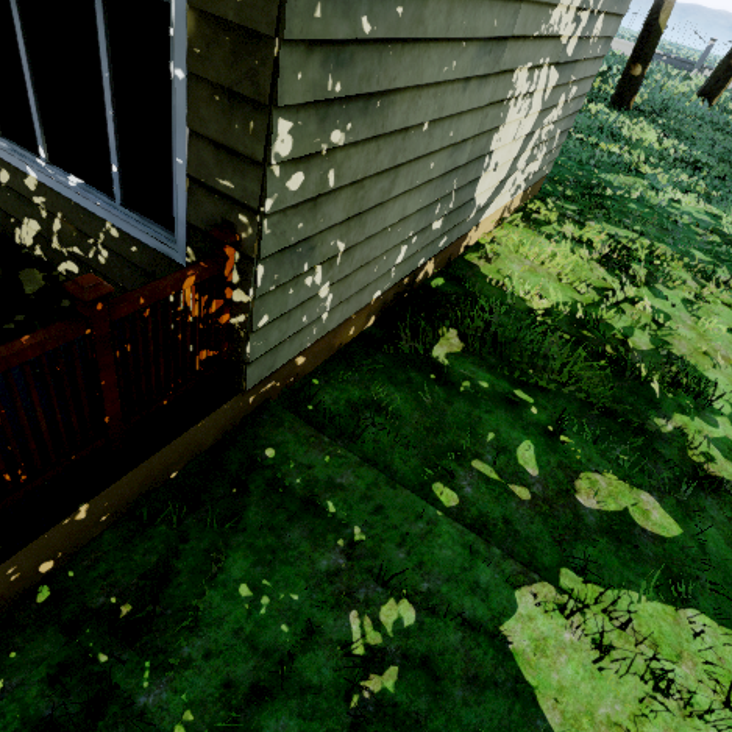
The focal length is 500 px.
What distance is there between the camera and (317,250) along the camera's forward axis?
325 centimetres

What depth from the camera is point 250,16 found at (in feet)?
6.92

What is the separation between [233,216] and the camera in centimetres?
266

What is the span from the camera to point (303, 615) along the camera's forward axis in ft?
8.71

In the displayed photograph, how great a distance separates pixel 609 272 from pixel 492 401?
4.05 metres

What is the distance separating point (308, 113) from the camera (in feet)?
8.21

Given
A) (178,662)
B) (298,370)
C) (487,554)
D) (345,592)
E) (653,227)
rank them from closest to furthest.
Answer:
1. (178,662)
2. (345,592)
3. (487,554)
4. (298,370)
5. (653,227)

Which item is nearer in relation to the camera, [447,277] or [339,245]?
[339,245]

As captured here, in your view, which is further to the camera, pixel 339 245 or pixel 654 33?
pixel 654 33

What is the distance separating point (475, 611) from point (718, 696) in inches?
57.2

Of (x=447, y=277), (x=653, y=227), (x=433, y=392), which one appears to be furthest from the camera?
(x=653, y=227)

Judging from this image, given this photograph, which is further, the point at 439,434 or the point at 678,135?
the point at 678,135

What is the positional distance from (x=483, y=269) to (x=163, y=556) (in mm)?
5184

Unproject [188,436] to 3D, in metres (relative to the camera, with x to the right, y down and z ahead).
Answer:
(-1.11, 0.44, 3.02)

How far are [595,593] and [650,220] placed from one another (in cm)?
836

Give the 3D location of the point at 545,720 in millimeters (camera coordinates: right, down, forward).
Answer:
(932, 1857, 2561)

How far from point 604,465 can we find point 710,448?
1.31 m

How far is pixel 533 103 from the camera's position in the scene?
5979mm

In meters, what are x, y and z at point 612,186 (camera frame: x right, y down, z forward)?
(5.06, -3.67, 10.95)

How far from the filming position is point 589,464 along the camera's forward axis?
4.21m

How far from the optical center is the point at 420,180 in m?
4.17

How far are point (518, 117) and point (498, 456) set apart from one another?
3.87 meters

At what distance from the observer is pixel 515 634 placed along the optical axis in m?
2.87
